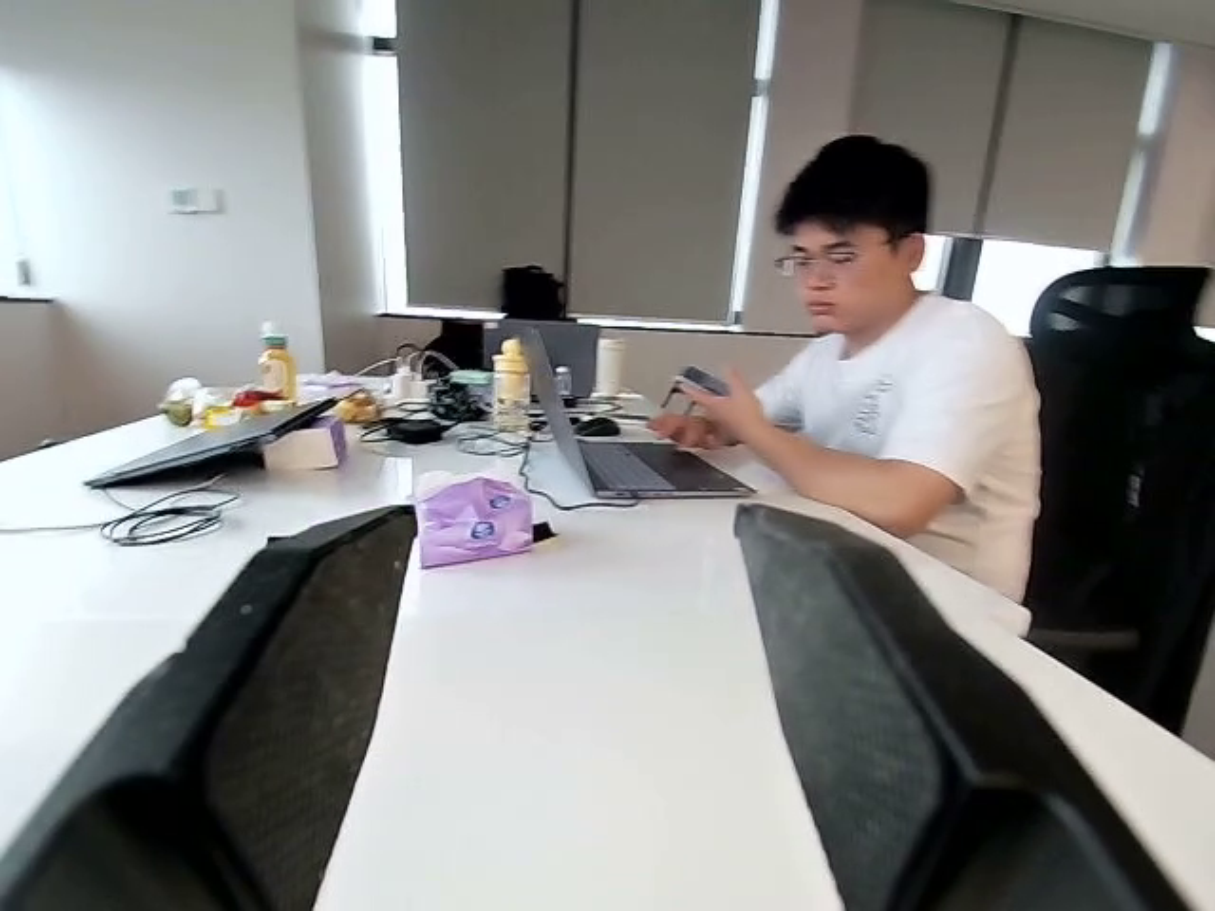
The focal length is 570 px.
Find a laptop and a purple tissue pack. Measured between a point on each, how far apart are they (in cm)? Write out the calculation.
Laptop: at (234, 441), depth ≈ 71.1 cm
Purple tissue pack: at (479, 517), depth ≈ 54.0 cm
Gap in the image plane ≈ 34.4 cm
Depth gap = 71.1 - 54.0 = 17.1 cm
Straight-line distance = √(gap in the image plane² + depth gap²) = √(34.4² + 17.1²) = 38.4 cm
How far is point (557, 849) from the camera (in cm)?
25.7
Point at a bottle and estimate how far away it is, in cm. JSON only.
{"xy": [276, 365], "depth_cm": 113.3}
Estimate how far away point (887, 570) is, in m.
0.070
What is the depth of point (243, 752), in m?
0.058
